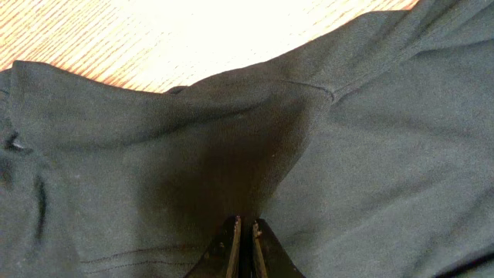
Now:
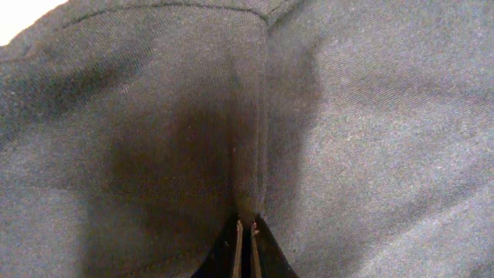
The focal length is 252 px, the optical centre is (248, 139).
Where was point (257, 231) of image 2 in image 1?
on the gripper
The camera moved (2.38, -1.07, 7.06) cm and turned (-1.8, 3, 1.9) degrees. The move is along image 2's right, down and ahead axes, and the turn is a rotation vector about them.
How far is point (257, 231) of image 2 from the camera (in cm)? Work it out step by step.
Same point in image 1: it moves with the camera, so can't triangulate
Depth ≈ 7.8 cm
